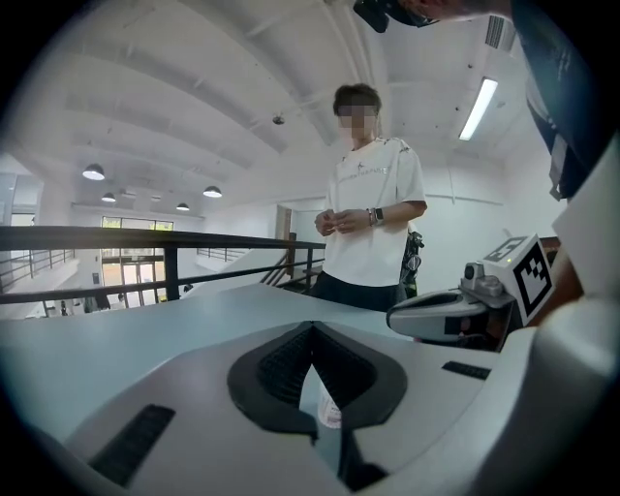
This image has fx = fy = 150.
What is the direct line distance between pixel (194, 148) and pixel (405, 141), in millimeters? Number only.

5051

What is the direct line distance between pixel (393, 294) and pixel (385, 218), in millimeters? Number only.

312

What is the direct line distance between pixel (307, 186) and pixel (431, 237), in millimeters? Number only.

2952

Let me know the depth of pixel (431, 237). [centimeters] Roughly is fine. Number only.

226

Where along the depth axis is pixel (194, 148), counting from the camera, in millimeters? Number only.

2771

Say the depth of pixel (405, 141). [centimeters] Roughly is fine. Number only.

234

